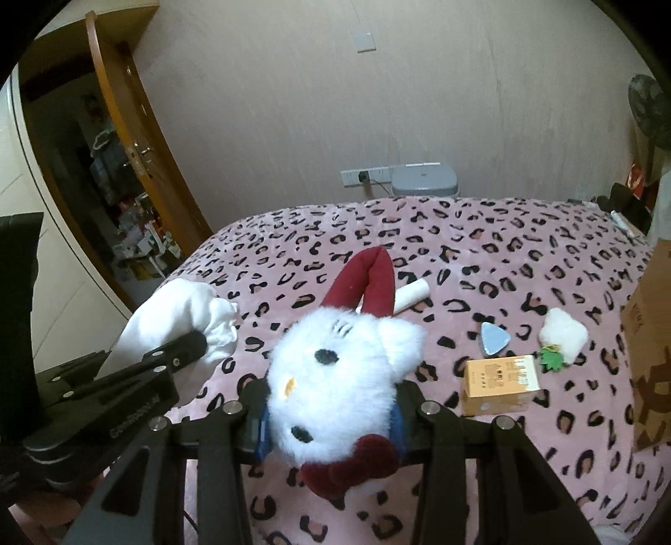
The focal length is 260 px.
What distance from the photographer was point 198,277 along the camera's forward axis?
1.898 ft

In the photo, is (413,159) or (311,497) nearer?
(311,497)

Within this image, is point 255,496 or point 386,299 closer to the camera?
point 386,299

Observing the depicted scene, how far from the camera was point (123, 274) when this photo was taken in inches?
86.28

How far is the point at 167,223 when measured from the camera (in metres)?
0.987

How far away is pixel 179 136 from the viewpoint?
4.205ft

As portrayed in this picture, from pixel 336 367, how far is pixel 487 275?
373mm

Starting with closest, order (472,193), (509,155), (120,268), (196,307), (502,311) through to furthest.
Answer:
(196,307)
(502,311)
(509,155)
(472,193)
(120,268)

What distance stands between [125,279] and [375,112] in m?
2.846

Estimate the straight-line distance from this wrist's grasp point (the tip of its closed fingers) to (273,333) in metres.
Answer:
0.267

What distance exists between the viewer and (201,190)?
1.590m

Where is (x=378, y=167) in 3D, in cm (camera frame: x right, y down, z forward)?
(23.9, -59.8, 115.0)

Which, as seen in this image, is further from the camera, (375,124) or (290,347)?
(375,124)

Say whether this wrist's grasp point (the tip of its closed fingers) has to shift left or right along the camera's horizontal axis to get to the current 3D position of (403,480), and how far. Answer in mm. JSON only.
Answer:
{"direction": "right", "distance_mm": 72}

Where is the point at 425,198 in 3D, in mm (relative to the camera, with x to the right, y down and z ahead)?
(232, -224, 573)

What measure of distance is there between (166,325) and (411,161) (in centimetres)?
122.4

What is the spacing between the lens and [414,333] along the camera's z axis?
0.296 feet

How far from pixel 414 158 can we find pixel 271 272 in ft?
3.109

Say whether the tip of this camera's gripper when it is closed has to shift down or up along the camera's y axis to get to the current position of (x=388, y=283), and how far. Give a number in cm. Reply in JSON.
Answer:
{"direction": "up", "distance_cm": 4.0}

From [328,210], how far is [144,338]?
0.595 metres

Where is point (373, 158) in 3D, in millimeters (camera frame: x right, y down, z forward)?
(209, -637, 1126)

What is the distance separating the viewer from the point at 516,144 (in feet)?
2.616

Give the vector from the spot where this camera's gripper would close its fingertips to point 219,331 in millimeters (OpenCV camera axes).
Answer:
(-77, -8, 36)

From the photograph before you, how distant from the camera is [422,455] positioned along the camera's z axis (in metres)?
0.061

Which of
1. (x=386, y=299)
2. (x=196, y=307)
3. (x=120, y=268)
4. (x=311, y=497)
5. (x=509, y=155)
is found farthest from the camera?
(x=120, y=268)

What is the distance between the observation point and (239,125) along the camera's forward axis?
1.166 meters

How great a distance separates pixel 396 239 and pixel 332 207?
0.260 meters
